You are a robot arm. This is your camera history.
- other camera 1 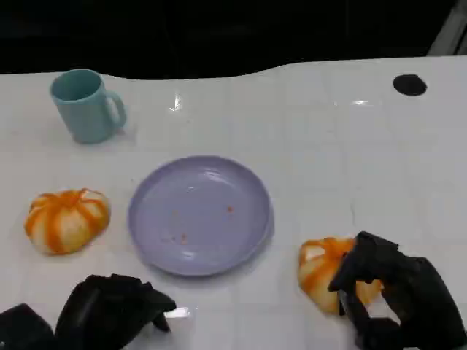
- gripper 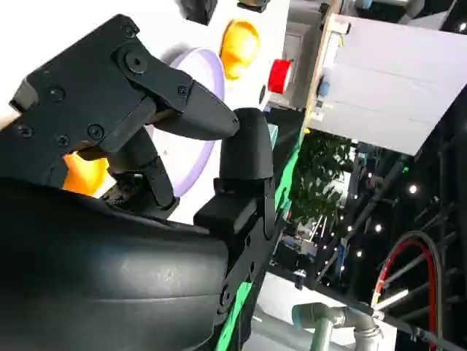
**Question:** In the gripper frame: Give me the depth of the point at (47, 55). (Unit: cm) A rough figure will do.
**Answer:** 18

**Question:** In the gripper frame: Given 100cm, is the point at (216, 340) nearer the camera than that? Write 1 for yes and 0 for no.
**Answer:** 1

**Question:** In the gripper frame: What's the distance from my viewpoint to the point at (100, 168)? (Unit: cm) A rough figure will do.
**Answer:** 22

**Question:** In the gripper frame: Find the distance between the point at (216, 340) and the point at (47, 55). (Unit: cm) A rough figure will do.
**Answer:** 83

